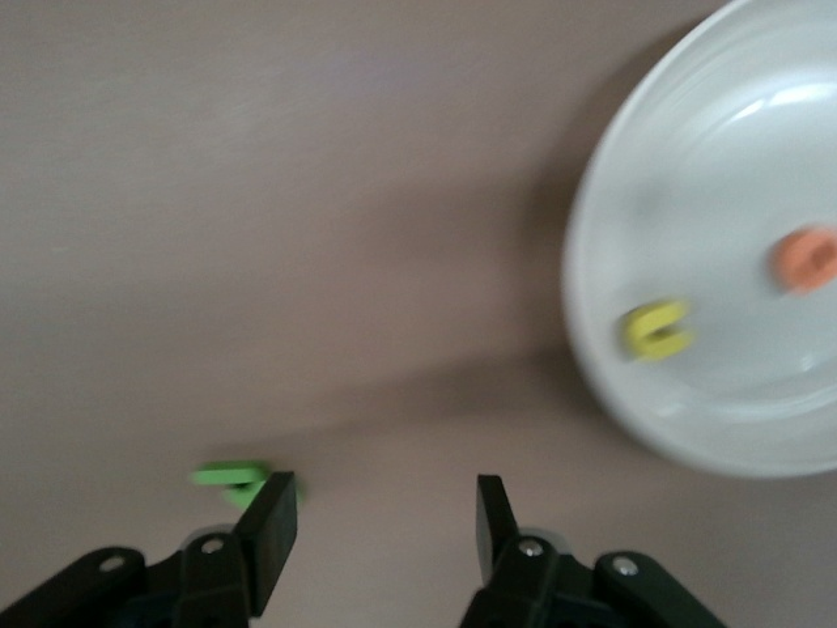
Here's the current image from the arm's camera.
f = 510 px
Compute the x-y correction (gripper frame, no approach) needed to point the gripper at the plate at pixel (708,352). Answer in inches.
right by 5.5, up by 1.4

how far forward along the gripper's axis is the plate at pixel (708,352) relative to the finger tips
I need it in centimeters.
6.7

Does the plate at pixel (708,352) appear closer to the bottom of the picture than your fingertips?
no

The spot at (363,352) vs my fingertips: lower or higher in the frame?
higher

